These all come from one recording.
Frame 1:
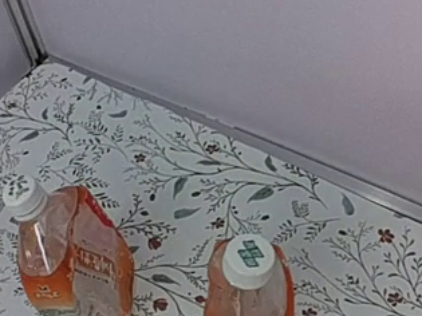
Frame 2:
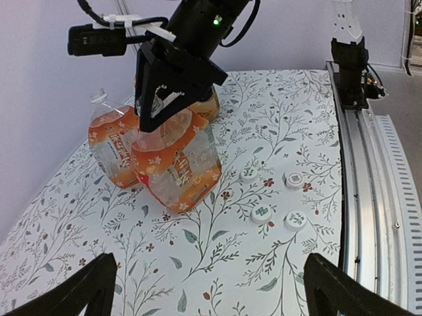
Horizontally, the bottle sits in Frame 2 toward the left.
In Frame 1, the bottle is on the left.
